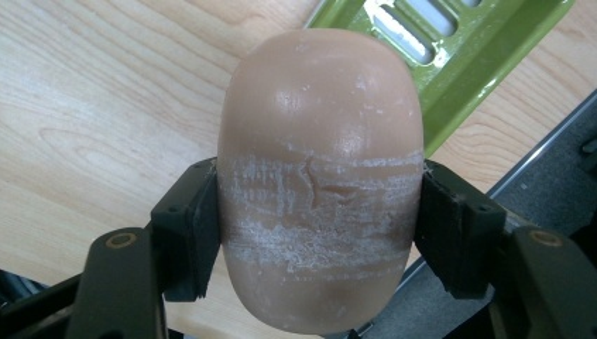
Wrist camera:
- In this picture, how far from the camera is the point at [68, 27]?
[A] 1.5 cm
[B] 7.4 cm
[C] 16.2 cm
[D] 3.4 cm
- [C]
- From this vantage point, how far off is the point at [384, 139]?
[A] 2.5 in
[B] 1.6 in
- [A]
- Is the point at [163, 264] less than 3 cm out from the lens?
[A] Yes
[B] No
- [B]
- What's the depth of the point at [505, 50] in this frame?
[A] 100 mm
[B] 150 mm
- [B]
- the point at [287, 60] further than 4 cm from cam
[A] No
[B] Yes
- [B]
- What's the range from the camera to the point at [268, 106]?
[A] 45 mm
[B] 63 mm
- [B]
